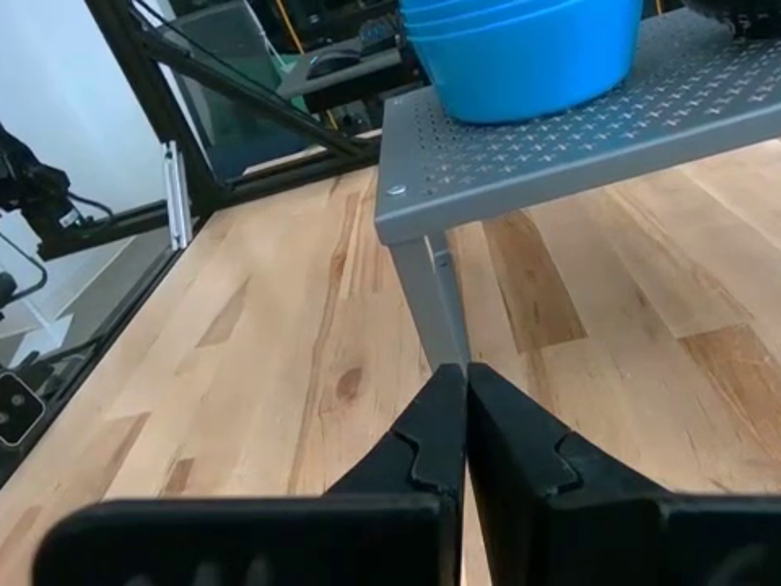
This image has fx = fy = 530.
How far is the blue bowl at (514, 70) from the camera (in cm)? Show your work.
Physical span ≈ 9.3 cm
Edge pixels: (432, 85), (636, 40)
Apparent span = √((636 − 432)² + (85 − 40)²) = 209 px
Depth = focal length × physical span / apparent span = 530 × 9.3 / 209 = 23.6 cm
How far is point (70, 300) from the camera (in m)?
2.300
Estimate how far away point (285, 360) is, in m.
0.394
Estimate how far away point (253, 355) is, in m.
0.413
